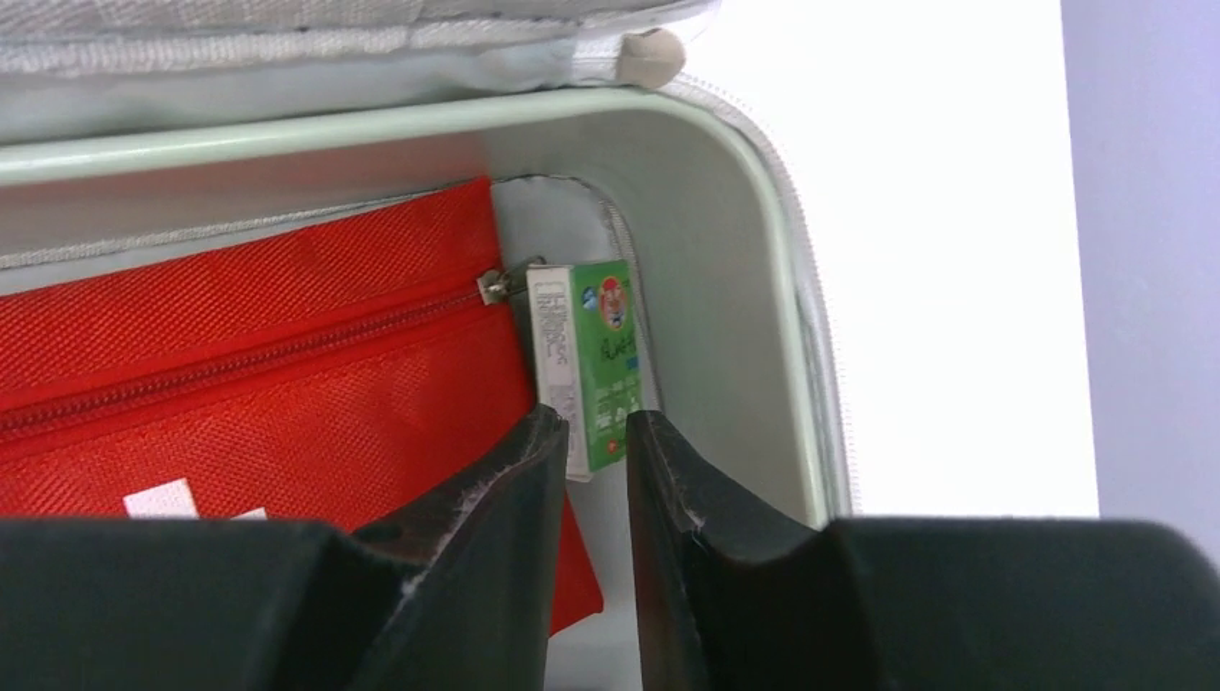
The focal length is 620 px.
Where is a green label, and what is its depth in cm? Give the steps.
Position in the image: (599, 279)
Opposite edges: (599, 264), (618, 459)
Span in the image = √((618 - 599)² + (459 - 264)²) = 196 px
Actual span ≈ 5.2 cm
Distance from the camera = focal length · actual span / span in the image = 620 · 5.2 / 196 = 16.4 cm
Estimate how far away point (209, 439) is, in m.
0.136
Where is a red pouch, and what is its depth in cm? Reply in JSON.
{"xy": [276, 377], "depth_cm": 14.1}
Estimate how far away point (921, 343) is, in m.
0.269
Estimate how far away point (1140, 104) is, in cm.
30.4
